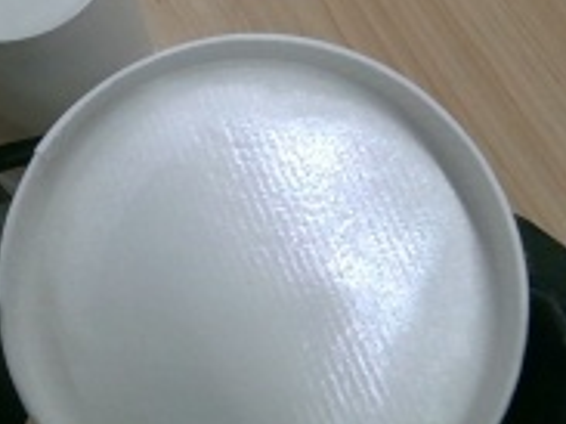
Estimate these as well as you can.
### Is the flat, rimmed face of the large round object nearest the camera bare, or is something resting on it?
The rimmed face is bare, with nothing resting on it.

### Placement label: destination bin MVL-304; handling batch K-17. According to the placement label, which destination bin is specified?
Bin MVL-304

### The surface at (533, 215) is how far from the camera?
That's 12.4 in.

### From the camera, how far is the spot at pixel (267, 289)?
I'd say 2.9 in.

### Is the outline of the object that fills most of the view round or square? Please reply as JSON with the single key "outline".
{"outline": "round"}

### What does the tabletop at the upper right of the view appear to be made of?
The tabletop appears to be made of wood or a wood-effect material.

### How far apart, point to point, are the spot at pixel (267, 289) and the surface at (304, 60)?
I'd say 1.1 in.

